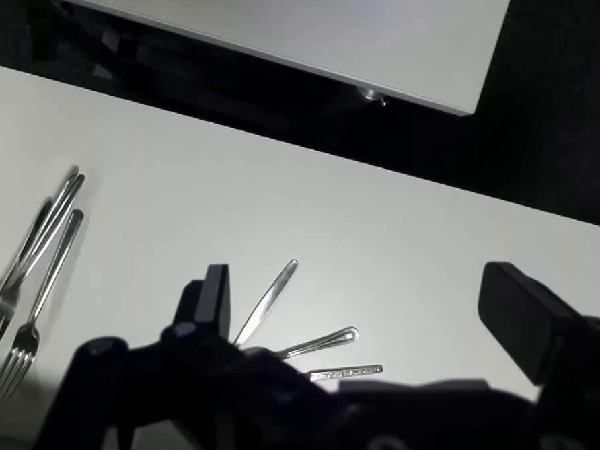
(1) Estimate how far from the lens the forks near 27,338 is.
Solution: 18.4 in.
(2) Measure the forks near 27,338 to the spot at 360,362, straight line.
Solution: 13.0 in.
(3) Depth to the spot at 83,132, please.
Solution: 17.7 in.
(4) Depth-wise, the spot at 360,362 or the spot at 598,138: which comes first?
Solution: The spot at 360,362.
